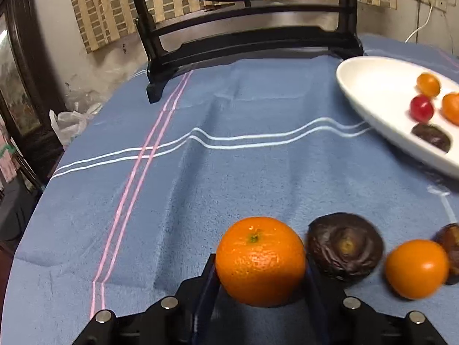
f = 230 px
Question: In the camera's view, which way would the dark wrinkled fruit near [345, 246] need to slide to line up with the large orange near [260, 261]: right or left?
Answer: left

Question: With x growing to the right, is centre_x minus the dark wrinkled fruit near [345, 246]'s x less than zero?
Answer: yes

